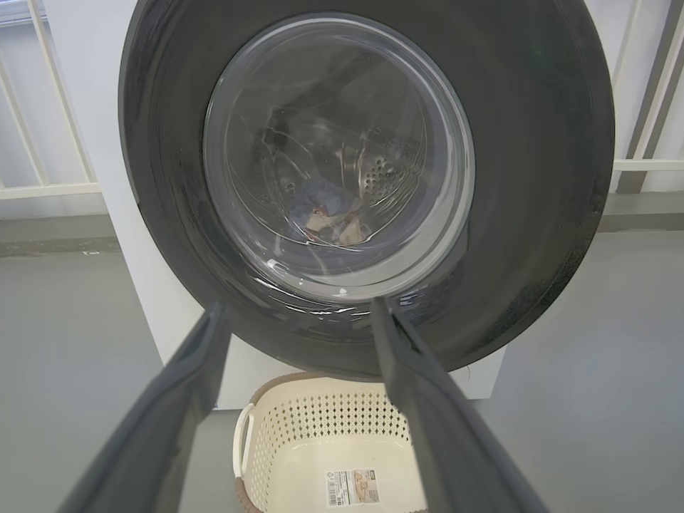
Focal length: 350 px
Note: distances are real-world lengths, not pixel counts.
Based on this photo, what's the distance between the spot at pixel (594, 474) and the spot at pixel (492, 20)?
62.2 cm
Based on this photo, what's the distance between the spot at pixel (616, 255) and the spot at pixel (631, 143)?
47.1 cm
Based on this photo, what's the distance between the spot at pixel (320, 302) and the spot at pixel (58, 105)?
101.9 cm
What is the depth value of the spot at pixel (58, 105)?
89.0 cm
For the spot at pixel (594, 474) and the spot at pixel (320, 302), whose distance to the camera is larger?
the spot at pixel (594, 474)
Depth order question: does the spot at pixel (546, 291) come after the spot at pixel (631, 143) going away from the camera?
no
